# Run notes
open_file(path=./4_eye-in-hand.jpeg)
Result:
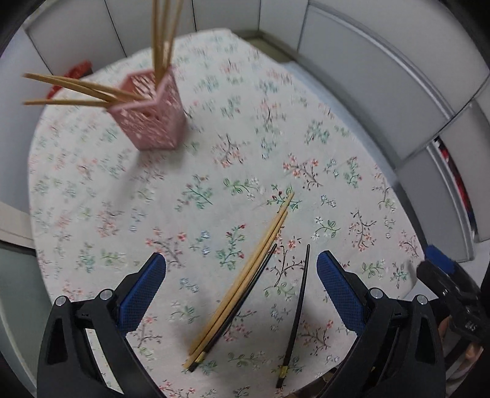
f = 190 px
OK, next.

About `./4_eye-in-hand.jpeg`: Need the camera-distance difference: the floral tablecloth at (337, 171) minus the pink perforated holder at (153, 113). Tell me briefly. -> Depth difference is 0.066 meters.
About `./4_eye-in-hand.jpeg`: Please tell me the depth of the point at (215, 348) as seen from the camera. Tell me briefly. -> The camera is 0.174 meters from the point at (215, 348).
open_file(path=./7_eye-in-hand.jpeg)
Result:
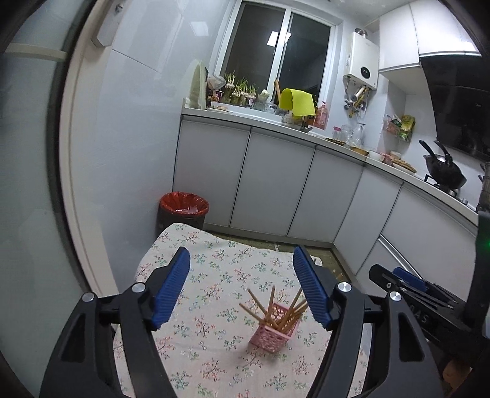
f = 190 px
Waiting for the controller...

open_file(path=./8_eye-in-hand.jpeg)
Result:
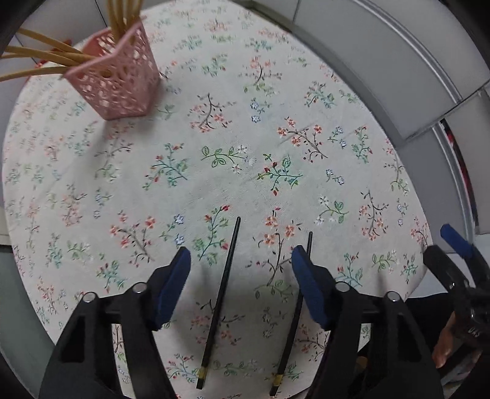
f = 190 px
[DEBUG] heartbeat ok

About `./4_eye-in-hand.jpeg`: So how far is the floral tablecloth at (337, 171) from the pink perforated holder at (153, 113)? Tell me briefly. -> Estimated: 0.252 meters.
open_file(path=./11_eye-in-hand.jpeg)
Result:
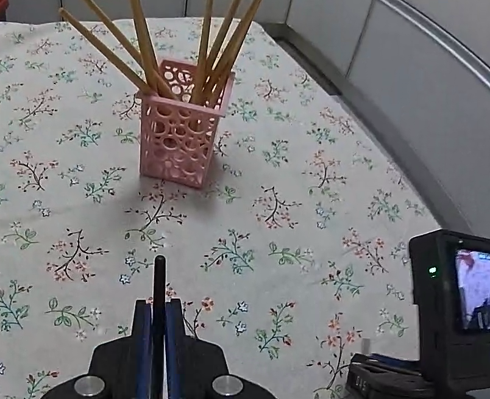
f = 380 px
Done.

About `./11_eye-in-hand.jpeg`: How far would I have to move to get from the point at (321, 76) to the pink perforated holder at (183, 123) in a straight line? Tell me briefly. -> Roughly 1.078 meters in a straight line.
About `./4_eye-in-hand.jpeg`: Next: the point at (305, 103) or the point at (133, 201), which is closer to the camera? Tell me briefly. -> The point at (133, 201), I think.
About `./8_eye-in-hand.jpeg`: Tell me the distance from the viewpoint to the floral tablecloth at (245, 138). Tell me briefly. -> Maybe 0.184 meters.
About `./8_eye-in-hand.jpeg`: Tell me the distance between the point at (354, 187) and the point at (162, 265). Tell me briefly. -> 0.212 meters
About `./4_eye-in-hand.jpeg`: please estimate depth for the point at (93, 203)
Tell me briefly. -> It's 0.228 meters away.
